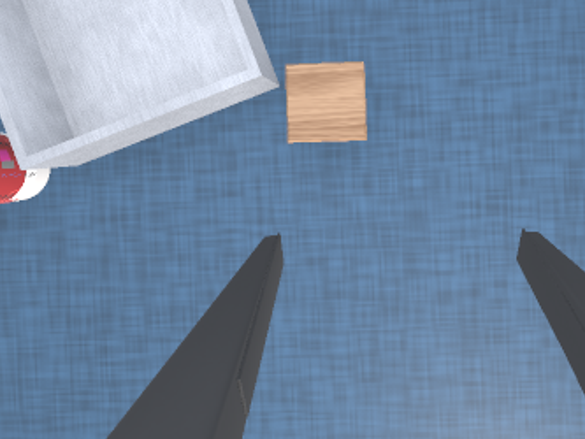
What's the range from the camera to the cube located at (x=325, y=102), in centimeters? I'd say 28.5 centimeters.
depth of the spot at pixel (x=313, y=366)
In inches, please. 15.3 inches.
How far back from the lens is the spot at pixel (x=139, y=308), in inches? Approximately 16.1 inches.
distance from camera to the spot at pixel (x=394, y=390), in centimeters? Close to 37.8 centimeters.
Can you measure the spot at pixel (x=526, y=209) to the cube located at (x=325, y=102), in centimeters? ~19.6 centimeters
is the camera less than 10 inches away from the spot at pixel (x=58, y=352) no
